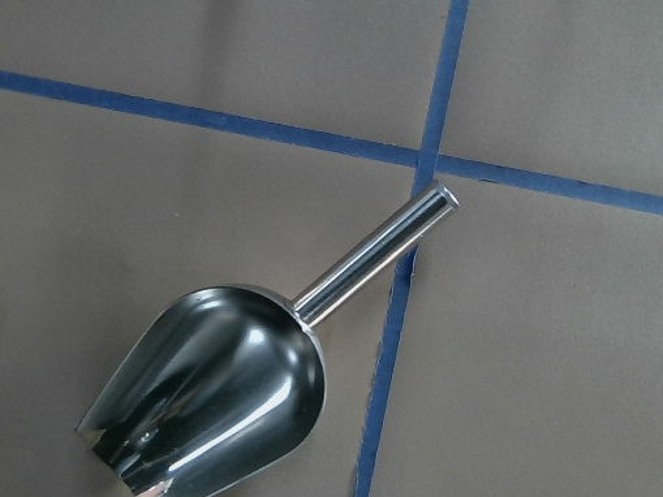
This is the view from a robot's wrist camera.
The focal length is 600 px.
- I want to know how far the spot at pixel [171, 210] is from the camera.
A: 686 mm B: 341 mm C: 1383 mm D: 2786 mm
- B
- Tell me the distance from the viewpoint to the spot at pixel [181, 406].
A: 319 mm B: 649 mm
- A
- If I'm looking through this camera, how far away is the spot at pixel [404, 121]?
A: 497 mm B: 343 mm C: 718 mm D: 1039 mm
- B
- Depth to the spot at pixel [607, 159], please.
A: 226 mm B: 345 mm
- B
